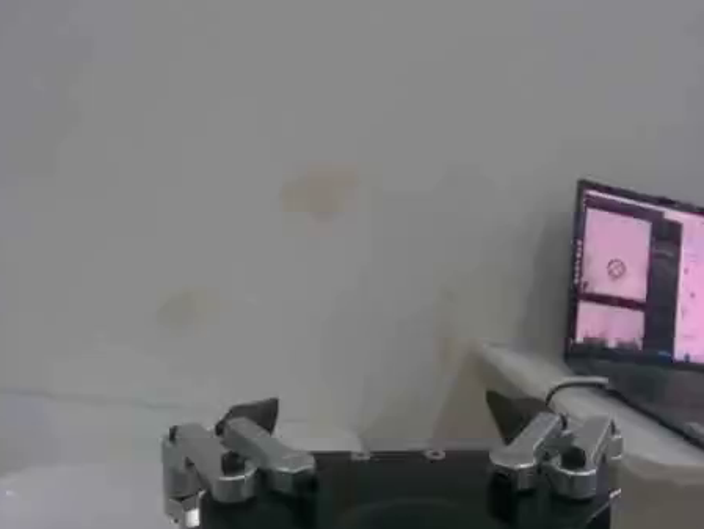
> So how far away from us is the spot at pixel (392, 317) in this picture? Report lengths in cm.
About 72 cm.
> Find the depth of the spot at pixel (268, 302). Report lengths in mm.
About 690 mm.
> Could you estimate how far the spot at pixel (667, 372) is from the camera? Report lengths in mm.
About 680 mm.
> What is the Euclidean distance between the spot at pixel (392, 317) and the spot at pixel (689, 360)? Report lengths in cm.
About 43 cm.
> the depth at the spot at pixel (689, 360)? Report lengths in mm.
About 717 mm.
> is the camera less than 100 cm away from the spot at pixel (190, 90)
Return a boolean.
True
